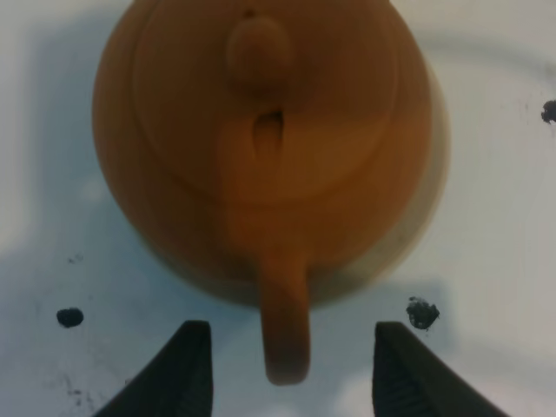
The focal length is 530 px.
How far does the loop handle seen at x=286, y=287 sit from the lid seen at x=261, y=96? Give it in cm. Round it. 4 centimetres
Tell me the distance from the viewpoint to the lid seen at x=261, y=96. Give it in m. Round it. 0.11 metres
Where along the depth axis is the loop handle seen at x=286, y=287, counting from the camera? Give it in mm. 114 millimetres
